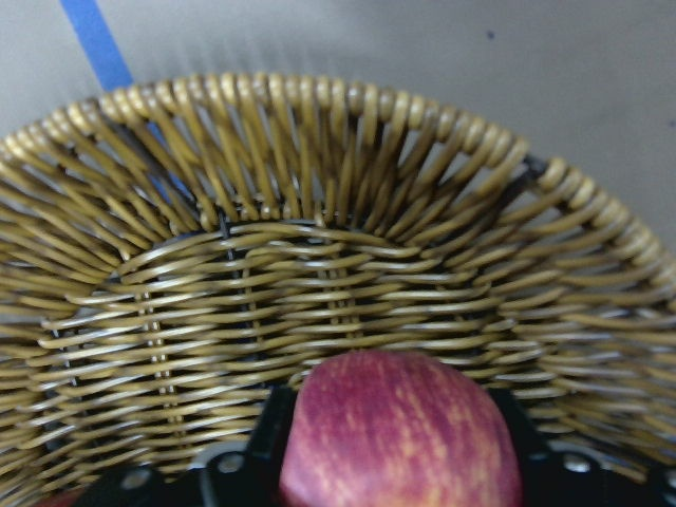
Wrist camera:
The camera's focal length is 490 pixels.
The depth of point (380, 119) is 10.6 centimeters.
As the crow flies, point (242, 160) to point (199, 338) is 6.2 centimeters.
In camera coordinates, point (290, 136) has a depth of 11.5 centimeters.
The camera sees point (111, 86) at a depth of 14.4 centimeters.
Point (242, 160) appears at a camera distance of 12.4 centimeters.
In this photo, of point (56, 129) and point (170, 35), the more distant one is point (170, 35).
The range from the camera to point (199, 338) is 15.4 centimeters.
